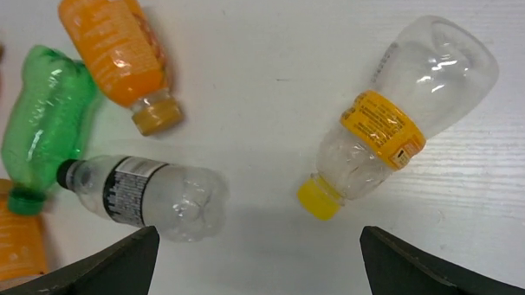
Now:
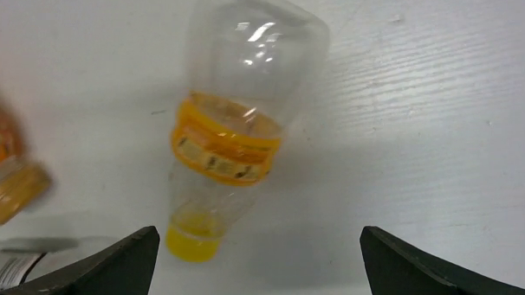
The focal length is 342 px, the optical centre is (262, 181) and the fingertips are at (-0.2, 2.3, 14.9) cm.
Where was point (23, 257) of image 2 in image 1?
[152, 162]
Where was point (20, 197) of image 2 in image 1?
[163, 118]
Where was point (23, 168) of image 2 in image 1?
[171, 99]
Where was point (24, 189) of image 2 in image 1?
[169, 112]
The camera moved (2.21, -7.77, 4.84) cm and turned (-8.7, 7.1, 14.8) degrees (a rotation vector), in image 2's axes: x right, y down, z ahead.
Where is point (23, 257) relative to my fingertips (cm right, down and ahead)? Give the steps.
Match in image 1: (152, 162)
Lens distortion: small
Corrected for the turn = (152, 162) rotated by (8.7, -7.1, -14.8) degrees = (93, 144)
Parallax in y = 144 - 257 = -113 px
Pixels from centre = 144 - 181 = -37 px
Depth = (focal length · move down - pixels from centre · move ahead) / parallax = (342 · (-7.77) - (-37) · 4.84) / (-113) = (-2657.34 - (-179.08)) / (-113) = -2478.26 / (-113) = 21.9 cm
Right of the camera ≈ -15.5 cm
Down from the camera ≈ 4.9 cm
From the fingertips = (right, down, depth) - fingertips = (-15.5, 4.9, 21.9) - (-0.2, 2.3, 14.9) = (-15.3, 2.6, 7.0) cm
Is that point where the fingertips would close? no
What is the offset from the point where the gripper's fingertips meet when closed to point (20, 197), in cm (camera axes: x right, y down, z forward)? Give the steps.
Match in image 1: (163, 118)
Lens distortion: small
Corrected for the turn = (163, 118) rotated by (8.7, -7.1, -14.8) degrees = (90, 94)
Parallax in y = 94 - 197 = -103 px
Pixels from centre = 94 - 181 = -87 px
Depth = (focal length · move down - pixels from centre · move ahead) / parallax = (342 · (-7.77) - (-87) · 4.84) / (-103) = (-2657.34 - (-421.08)) / (-103) = -2236.26 / (-103) = 21.7 cm
Right of the camera ≈ -15.6 cm
Down from the camera ≈ 1.0 cm
From the fingertips = (right, down, depth) - fingertips = (-15.6, 1.0, 21.7) - (-0.2, 2.3, 14.9) = (-15.4, -1.3, 6.8) cm
Is that point where the fingertips would close? no
